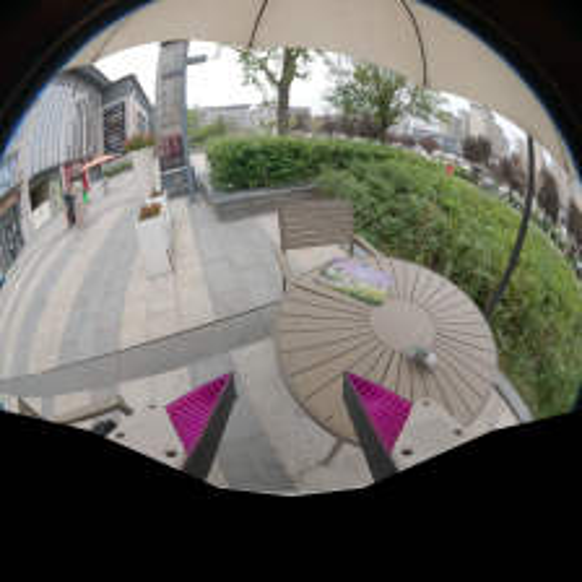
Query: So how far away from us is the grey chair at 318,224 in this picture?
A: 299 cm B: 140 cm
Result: B
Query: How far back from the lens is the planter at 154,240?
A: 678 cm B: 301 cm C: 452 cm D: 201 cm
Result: D
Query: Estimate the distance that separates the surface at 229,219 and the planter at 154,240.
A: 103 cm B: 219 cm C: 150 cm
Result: C
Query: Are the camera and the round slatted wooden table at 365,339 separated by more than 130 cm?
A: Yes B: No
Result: B
